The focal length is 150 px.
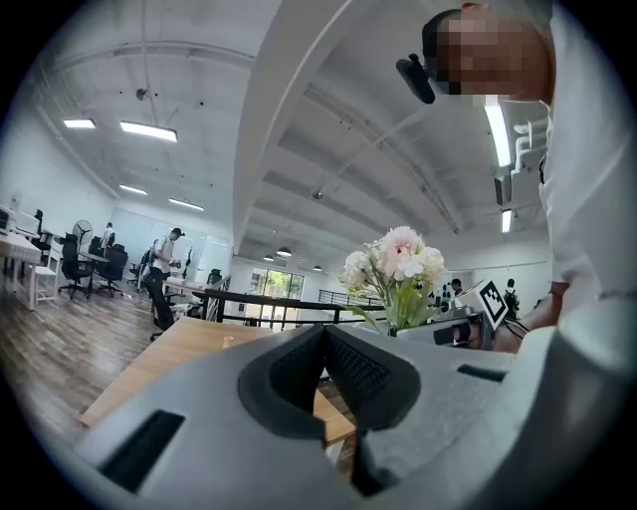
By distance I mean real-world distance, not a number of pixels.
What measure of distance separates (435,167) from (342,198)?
2.483 metres

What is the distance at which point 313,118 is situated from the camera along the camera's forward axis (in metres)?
1.880

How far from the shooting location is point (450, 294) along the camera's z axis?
5.267m

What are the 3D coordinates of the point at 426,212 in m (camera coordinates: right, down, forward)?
(3.198, -1.206, 3.888)

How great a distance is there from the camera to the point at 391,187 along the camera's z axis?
127.21 inches

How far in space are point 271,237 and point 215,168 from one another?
3776 mm

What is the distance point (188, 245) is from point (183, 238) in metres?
0.312

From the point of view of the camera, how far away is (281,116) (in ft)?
5.538

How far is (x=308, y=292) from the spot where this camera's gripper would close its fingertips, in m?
6.860

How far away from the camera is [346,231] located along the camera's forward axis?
6429 millimetres

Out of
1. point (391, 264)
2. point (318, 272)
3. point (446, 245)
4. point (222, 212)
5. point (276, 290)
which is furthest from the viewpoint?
point (318, 272)

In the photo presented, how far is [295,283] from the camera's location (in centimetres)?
666.4

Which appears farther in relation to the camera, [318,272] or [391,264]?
[318,272]

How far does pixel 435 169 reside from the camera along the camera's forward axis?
217.6 cm

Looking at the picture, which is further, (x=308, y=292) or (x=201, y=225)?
(x=308, y=292)

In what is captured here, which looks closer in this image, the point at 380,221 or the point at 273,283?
the point at 380,221

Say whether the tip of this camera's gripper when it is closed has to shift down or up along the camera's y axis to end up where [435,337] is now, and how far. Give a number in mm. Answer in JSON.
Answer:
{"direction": "down", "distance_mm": 55}

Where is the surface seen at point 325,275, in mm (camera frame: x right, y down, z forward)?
(286, 1095, 7159)

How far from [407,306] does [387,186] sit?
378.0 cm

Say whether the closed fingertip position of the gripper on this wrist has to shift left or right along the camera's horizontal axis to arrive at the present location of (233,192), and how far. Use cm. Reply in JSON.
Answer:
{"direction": "left", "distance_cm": 109.5}

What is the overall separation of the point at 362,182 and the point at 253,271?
18.365ft

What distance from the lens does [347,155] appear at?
2.568 meters

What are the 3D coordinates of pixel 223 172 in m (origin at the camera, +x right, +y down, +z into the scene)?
(-2.657, -2.203, 3.433)

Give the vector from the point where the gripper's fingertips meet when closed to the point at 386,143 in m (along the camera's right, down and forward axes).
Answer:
(0.997, -1.697, 1.756)

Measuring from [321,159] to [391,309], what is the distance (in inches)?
123.44

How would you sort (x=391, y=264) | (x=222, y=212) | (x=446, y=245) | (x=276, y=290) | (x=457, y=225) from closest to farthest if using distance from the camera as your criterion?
(x=391, y=264) → (x=457, y=225) → (x=446, y=245) → (x=222, y=212) → (x=276, y=290)

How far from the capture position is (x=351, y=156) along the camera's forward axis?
2573 mm
